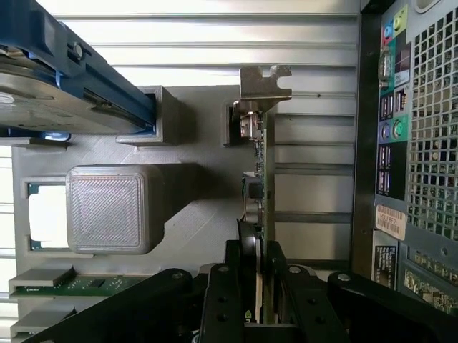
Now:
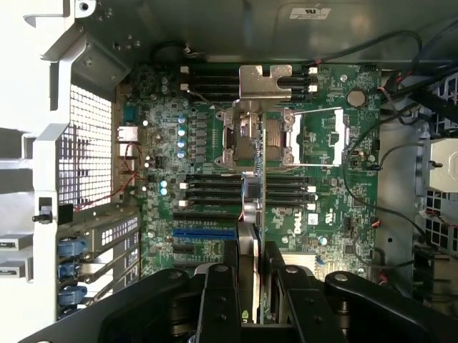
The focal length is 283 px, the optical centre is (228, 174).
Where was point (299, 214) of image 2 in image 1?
out of view
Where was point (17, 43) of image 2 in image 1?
out of view
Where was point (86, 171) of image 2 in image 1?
out of view
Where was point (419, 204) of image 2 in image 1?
out of view
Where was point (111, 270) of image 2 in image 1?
out of view
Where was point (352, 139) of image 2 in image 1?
out of view
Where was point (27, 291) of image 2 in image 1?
out of view
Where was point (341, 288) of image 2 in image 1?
on the gripper
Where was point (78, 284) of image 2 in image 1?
out of view
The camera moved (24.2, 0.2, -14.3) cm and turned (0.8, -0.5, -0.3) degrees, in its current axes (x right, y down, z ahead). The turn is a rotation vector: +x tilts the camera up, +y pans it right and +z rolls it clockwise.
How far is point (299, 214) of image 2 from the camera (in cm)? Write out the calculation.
Match in image 1: out of view, so can't triangulate
Depth by eye ~ 33.7 cm
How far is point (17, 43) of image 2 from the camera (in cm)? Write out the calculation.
Match in image 1: out of view, so can't triangulate
Depth by eye ~ 37.4 cm
